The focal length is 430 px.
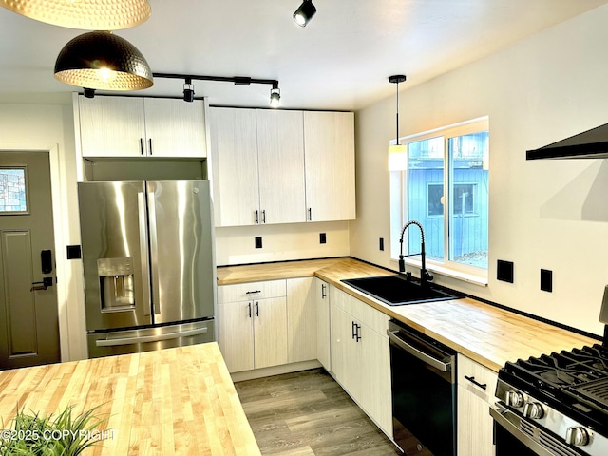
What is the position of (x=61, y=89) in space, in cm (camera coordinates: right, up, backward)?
(-168, 95, -295)

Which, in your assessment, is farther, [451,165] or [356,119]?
[356,119]

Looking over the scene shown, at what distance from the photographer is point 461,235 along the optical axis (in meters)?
2.90

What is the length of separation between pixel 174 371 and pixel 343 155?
271cm

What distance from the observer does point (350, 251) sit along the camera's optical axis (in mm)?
4391

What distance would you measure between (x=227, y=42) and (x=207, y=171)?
1419 mm

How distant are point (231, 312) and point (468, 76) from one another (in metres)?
2.43

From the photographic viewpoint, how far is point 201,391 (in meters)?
1.61

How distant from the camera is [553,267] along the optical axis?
209 centimetres

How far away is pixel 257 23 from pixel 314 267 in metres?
2.41

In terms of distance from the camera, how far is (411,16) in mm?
1865

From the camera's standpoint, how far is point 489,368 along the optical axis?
171 centimetres

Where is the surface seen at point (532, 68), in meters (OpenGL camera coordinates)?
(1.15, 0.80, -2.15)

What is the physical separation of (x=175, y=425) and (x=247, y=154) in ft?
8.81

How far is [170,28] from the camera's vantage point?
196 cm

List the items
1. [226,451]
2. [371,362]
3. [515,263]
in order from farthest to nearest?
[371,362] > [515,263] > [226,451]

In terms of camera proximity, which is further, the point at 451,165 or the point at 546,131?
the point at 451,165

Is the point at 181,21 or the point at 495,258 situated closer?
the point at 181,21

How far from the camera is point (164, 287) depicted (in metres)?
3.14

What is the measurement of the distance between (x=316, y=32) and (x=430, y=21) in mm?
521

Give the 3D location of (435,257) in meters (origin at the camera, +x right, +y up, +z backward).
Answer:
(0.98, -0.22, -3.20)

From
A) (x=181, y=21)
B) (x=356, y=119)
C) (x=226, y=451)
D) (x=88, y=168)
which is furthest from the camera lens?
(x=356, y=119)

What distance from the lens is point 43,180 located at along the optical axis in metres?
3.56
